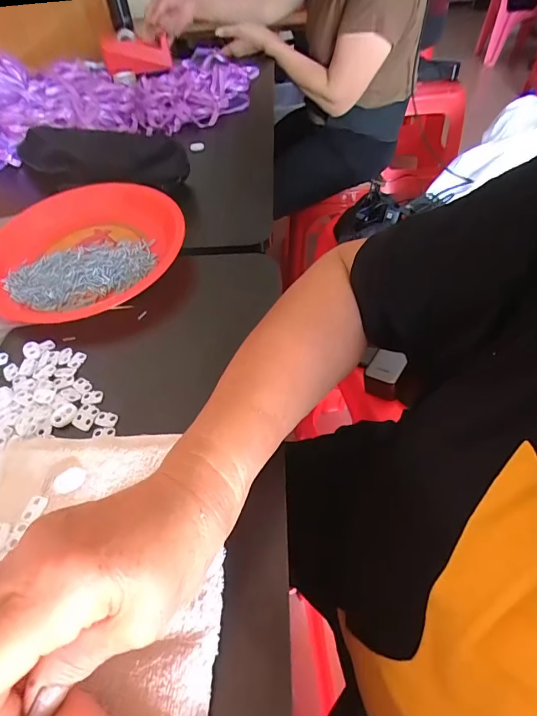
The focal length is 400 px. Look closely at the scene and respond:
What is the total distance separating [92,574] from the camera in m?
0.15

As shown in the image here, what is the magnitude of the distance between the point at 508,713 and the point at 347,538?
25.4 cm

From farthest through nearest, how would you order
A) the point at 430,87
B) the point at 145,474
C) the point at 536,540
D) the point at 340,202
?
1. the point at 430,87
2. the point at 340,202
3. the point at 145,474
4. the point at 536,540

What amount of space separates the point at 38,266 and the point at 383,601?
51.7 cm

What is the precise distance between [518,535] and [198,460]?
16.3 cm

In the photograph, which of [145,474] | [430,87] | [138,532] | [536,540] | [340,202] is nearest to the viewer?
[138,532]

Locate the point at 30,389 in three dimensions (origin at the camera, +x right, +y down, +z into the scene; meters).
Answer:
(-0.214, 0.029, 0.364)

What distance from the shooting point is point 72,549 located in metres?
0.15

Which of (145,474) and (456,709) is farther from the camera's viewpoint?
(145,474)

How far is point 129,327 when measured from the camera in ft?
1.61

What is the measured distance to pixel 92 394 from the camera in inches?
14.15

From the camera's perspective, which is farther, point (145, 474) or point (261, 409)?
point (145, 474)

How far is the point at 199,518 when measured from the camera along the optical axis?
191 millimetres

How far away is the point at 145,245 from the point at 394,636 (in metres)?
0.49

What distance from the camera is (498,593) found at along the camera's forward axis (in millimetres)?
199

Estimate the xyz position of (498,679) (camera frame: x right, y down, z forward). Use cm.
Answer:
(10.9, 15.2, 19.1)

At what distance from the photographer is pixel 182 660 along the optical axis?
0.22 metres

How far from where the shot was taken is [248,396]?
0.813 feet

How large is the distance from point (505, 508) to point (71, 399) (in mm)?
332

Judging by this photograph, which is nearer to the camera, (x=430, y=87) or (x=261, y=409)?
(x=261, y=409)

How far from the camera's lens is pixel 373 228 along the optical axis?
3.007 ft

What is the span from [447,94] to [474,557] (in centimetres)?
183.8

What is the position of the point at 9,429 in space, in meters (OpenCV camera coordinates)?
(-0.214, 0.059, 0.335)
